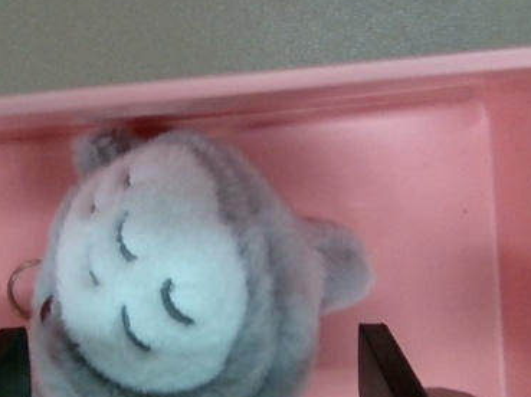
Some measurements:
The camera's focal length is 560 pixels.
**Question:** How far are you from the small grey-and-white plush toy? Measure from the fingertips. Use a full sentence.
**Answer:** From the fingertips, the distance to the small grey-and-white plush toy comes to 0.038 m.

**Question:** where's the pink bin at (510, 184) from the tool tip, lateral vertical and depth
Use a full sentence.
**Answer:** Using the gripper's own axes, the move from the fingertips to the pink bin is 0.104 m right, 0.040 m up and 0.025 m forward.

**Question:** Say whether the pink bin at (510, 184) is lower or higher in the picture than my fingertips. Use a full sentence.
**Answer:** In the picture, the pink bin at (510, 184) appears higher than the fingertips.

